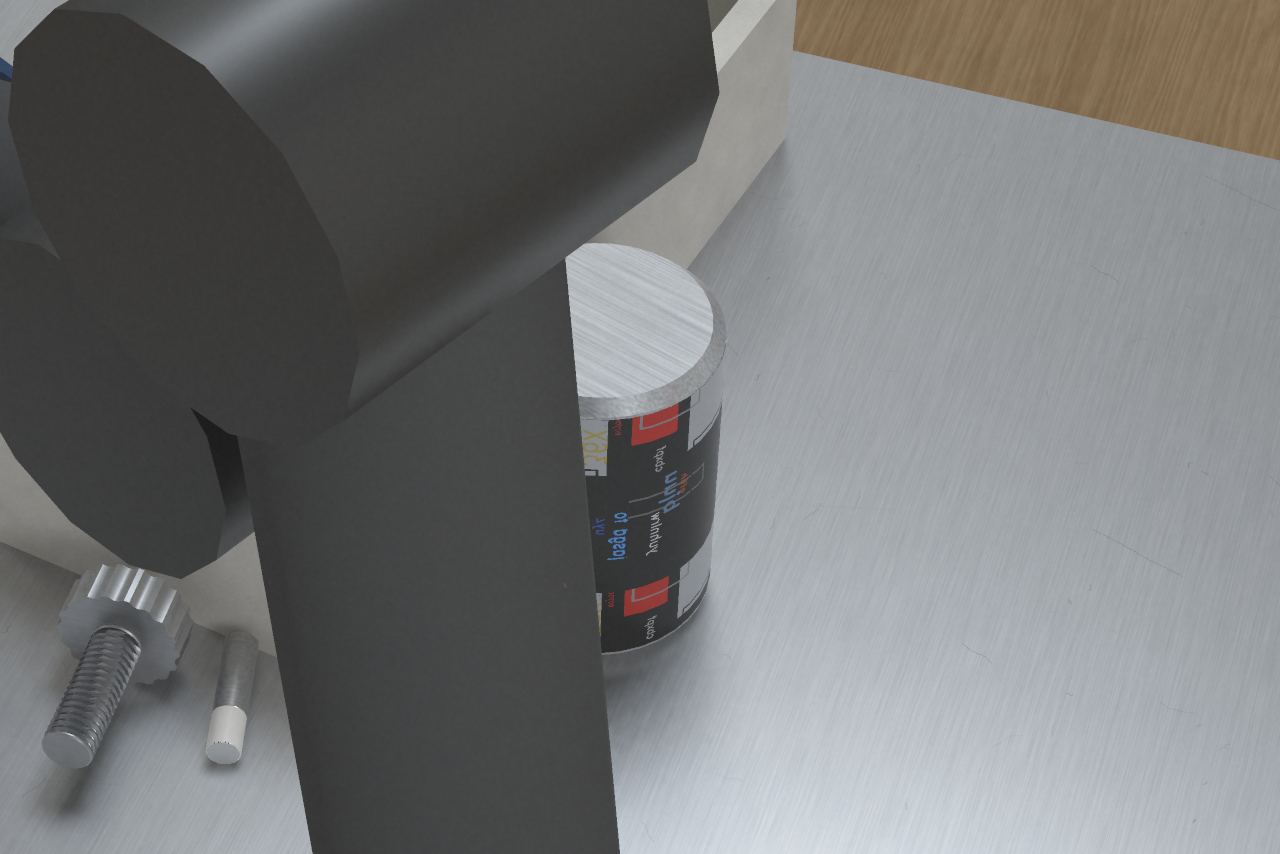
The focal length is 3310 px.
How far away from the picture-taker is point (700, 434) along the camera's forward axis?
0.965 meters

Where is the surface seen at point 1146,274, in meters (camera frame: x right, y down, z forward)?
(0.176, -0.053, 1.149)

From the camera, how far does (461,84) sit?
1.440ft

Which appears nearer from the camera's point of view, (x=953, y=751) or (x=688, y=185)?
(x=953, y=751)

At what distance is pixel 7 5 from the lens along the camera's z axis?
1235mm

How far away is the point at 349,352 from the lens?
436 mm

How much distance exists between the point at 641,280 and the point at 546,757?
45.7cm

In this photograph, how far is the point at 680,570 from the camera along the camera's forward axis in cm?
100.0

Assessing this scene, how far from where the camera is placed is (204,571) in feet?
3.282

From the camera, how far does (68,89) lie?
44.8 cm

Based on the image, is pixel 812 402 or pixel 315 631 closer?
pixel 315 631

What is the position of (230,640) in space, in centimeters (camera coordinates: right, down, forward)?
(-12.4, 6.5, 100.3)

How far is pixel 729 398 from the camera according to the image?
1.098 meters

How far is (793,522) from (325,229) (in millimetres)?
643

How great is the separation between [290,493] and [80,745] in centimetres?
48.3

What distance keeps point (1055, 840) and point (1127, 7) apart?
1585 millimetres
